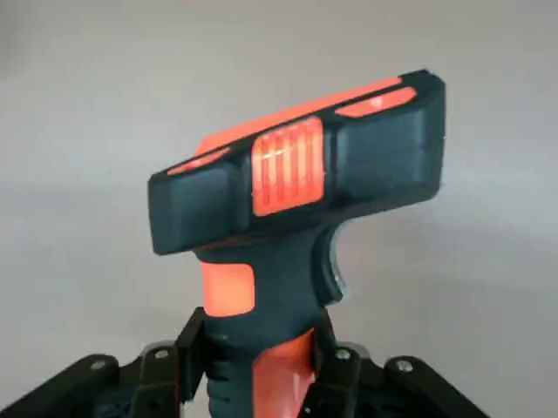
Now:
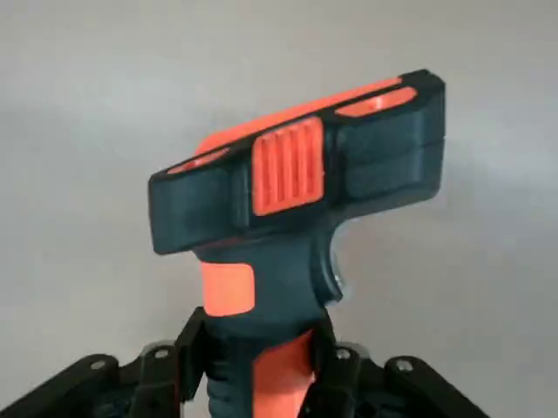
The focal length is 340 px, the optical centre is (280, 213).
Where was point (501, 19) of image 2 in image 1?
[339, 87]
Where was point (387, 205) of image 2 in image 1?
on the gripper
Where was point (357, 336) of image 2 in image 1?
hidden
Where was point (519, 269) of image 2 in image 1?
[370, 236]
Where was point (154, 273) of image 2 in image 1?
[134, 251]
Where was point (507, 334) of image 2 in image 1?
[368, 281]
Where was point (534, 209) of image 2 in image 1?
hidden
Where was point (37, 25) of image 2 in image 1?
[63, 97]
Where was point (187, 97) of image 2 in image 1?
[155, 136]
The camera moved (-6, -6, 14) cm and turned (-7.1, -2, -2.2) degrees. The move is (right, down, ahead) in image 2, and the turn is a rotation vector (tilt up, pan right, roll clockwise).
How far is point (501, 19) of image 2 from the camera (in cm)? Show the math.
Match in image 1: (339, 87)
Lens distortion: small
Without the rotation = (339, 87) rotated by (7.1, 2, 2.2) degrees = (361, 38)
Shift in x = 361 − 501 = -140 px
Pixels from centre = 361 − 280 = 81 px
Depth = (focal length × move right − pixels from centre × move ahead) ÷ shift = (340 × (-6) − 81 × 14) ÷ (-140) = (-2040 − 1134) ÷ (-140) = -3174 ÷ (-140) = 22.7 cm
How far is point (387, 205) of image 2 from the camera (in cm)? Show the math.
Match in image 1: it moves with the camera, so can't triangulate
Estimated depth ≈ 9.9 cm
